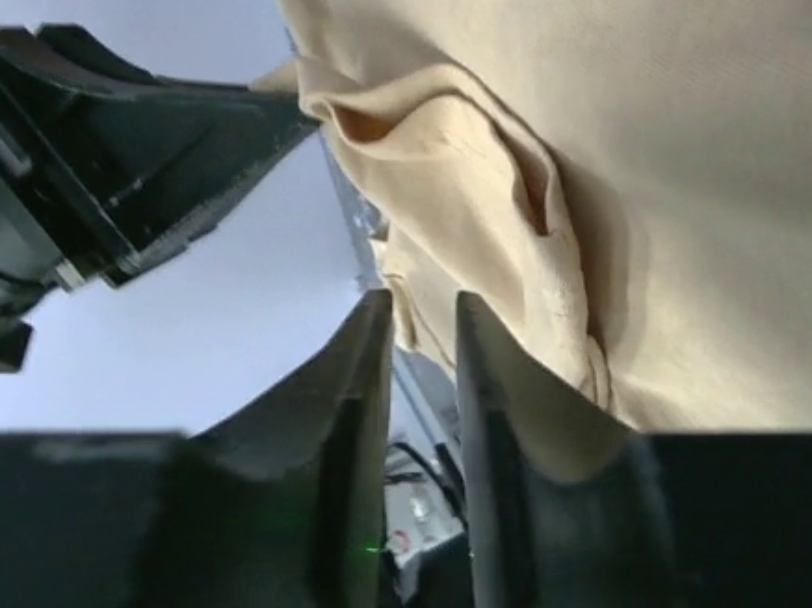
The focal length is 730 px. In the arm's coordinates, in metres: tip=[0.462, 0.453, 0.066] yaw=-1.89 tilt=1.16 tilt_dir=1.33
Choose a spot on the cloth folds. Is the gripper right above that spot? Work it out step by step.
Cloth folds: at (536, 198)
Where the gripper would land: (604, 228)
Gap right in the picture: about -0.021 m
Gap up in the picture: about -0.012 m, ignoring height (the point only appears above the landing spot because of the viewpoint)
Picture right, in the arm's axes = (cos(yaw), sin(yaw)) = (cos(-1.89), sin(-1.89)) = (-0.314, -0.949)
Picture up, in the arm's axes = (-sin(yaw), cos(yaw)) = (0.949, -0.314)
Move = gap right * picture right + gap up * picture up = -0.021 * (-0.314, -0.949) + (-0.012) * (0.949, -0.314) = (-0.005, 0.024) m
New position = tip + move = (0.462, 0.453) + (-0.005, 0.024) = (0.457, 0.477) m
Length of the move = sqrt((-0.005)^2 + 0.024^2) = 0.025 m
Lined up (within 0.02 m)? 0.025 >= 0.02, so no
